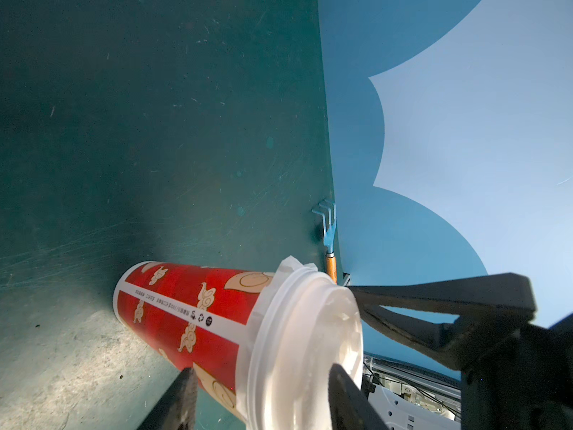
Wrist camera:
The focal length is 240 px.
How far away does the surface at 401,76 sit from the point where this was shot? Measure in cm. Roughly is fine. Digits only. 48
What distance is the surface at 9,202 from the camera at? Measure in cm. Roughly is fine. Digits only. 13
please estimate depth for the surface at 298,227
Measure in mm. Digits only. 453
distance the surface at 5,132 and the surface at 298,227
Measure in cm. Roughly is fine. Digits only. 38
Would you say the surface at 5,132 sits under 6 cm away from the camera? no
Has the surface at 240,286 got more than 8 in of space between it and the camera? no
